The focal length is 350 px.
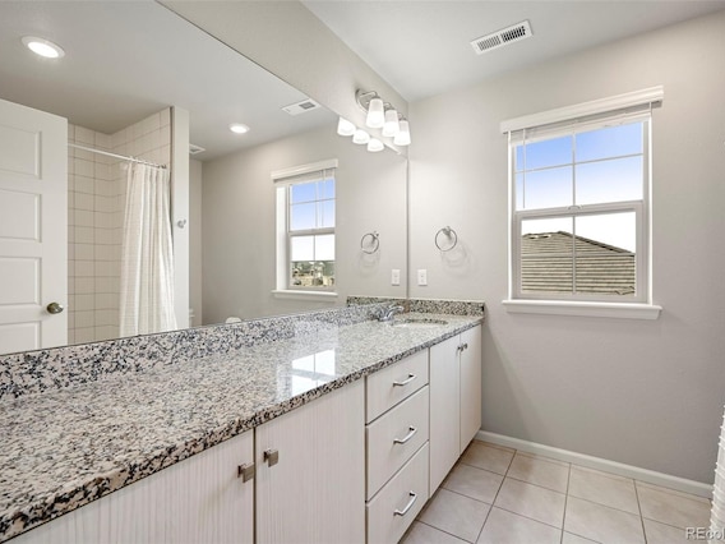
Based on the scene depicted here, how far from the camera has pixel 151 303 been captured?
117 cm

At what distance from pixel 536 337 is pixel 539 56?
1.76 meters

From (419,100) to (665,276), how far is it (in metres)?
1.97

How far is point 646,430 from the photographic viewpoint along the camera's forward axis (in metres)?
1.97

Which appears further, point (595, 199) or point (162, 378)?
point (595, 199)

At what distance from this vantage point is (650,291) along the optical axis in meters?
1.97

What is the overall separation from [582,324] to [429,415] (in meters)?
1.18

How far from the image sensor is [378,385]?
1.26 meters

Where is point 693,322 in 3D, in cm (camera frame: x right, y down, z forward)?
(173, 27, 185)

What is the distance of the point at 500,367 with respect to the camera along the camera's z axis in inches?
93.1

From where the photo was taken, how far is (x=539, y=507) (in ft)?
5.76

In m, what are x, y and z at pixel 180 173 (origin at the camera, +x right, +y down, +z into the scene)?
(-0.66, -0.36, 1.26)

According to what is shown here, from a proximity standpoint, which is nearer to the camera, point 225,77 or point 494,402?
point 225,77

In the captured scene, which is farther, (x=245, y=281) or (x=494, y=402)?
(x=494, y=402)

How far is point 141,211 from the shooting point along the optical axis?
1.12 meters

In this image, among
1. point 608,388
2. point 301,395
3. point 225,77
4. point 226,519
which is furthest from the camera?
point 608,388

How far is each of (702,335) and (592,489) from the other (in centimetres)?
100

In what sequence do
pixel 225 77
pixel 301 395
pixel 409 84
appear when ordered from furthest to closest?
pixel 409 84
pixel 225 77
pixel 301 395

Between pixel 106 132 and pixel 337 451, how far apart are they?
3.78 ft

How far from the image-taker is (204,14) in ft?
4.38

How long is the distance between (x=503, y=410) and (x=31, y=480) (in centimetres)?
242

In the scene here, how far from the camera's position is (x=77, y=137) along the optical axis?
3.10 ft

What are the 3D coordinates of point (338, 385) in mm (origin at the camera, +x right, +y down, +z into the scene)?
(-72, 339, 1050)
